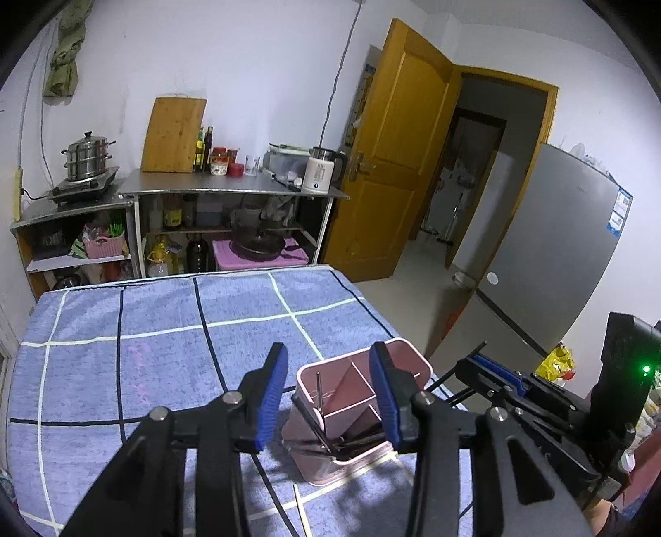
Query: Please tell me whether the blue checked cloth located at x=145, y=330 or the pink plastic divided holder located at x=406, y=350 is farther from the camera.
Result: The blue checked cloth, by depth.
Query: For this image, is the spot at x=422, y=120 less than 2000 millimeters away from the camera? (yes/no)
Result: Yes.
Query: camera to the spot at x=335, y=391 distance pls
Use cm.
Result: Looks like 28.4 centimeters.
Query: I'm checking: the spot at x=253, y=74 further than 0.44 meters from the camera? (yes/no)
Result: Yes.
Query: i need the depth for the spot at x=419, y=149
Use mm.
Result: That's 1539 millimeters.
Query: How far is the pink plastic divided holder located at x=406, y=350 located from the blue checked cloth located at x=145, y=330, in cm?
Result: 40.5 centimeters or so.
